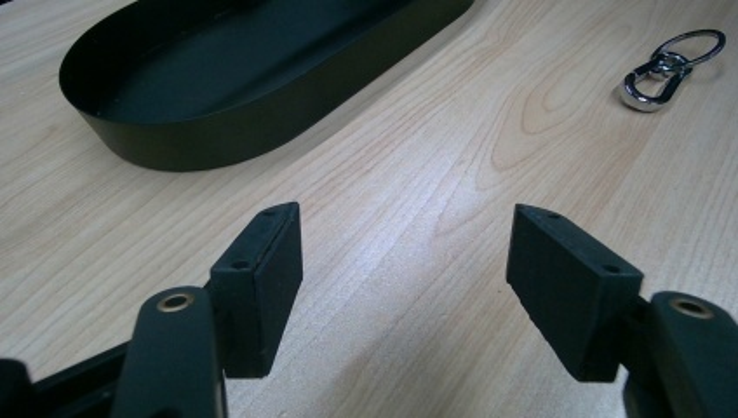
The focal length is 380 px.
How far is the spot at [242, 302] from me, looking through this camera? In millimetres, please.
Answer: Around 71 mm.
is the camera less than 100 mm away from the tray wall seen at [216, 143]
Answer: no
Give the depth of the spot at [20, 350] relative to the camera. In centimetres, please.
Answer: That's 13.7 cm.
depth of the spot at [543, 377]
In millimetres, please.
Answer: It's roughly 117 mm from the lens.
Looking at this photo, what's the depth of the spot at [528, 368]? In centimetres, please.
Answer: Close to 11.9 cm.
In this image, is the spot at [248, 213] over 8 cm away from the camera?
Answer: yes
